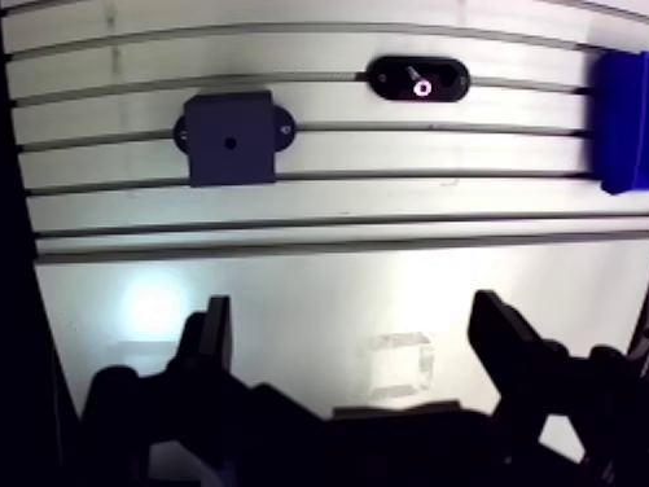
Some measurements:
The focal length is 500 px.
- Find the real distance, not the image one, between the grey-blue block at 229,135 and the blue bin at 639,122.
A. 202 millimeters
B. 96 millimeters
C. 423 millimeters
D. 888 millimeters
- C
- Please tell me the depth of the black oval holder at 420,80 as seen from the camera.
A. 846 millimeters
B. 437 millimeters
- B
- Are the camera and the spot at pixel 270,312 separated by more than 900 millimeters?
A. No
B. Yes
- A
